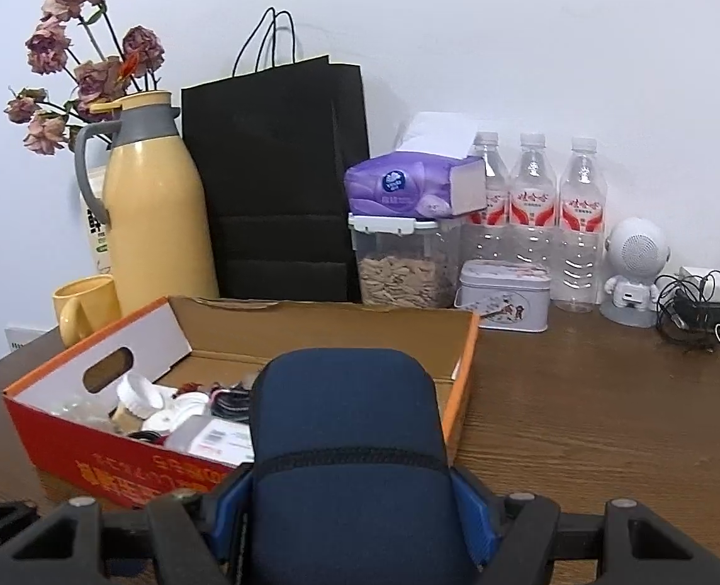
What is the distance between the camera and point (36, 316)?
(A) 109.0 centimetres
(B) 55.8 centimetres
A
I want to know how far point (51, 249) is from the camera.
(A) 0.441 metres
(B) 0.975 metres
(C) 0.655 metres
B
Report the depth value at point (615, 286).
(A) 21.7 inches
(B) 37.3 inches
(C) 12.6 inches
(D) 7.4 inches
A
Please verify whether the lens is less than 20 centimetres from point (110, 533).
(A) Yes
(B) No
A
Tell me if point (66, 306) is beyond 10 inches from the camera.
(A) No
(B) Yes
B
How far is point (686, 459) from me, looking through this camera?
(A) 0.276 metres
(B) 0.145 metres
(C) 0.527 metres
A
